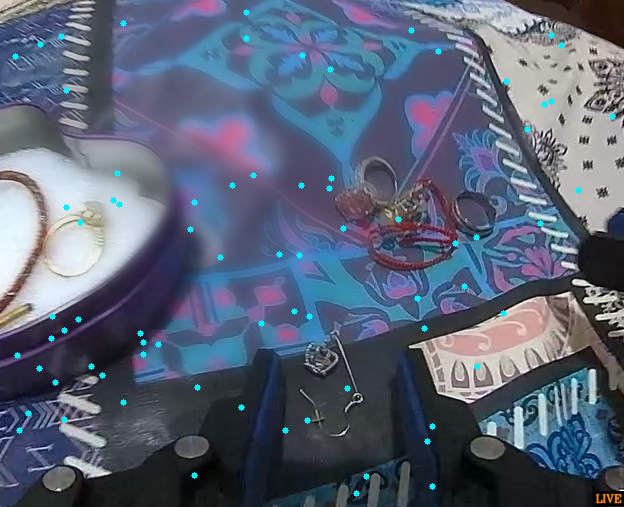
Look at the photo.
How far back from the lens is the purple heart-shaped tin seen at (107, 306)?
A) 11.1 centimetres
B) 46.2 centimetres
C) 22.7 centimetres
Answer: A)
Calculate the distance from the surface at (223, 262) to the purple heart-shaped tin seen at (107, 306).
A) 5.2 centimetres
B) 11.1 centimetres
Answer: A)
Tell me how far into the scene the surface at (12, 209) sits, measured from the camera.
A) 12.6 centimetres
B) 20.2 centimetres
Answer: A)
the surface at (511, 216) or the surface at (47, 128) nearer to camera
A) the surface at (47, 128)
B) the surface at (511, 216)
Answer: A)
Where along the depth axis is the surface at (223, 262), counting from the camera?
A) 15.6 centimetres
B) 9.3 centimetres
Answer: A)
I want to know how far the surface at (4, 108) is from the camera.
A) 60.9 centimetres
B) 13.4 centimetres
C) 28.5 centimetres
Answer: B)
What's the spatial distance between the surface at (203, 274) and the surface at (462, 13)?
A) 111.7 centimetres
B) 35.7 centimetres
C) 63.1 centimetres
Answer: B)
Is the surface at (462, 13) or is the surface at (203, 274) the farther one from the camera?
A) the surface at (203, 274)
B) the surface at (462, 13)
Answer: B)
